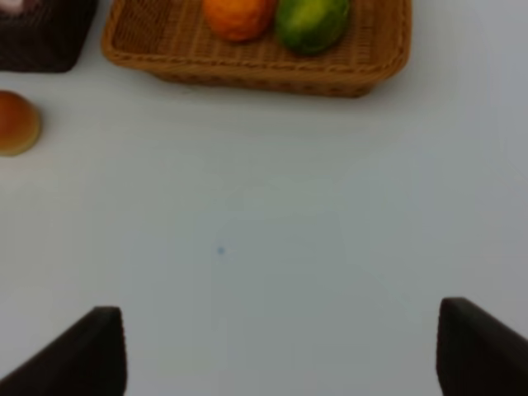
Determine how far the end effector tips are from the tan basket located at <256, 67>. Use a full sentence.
The Euclidean distance from the gripper fingertips to the tan basket located at <256, 67> is 36.3 cm.
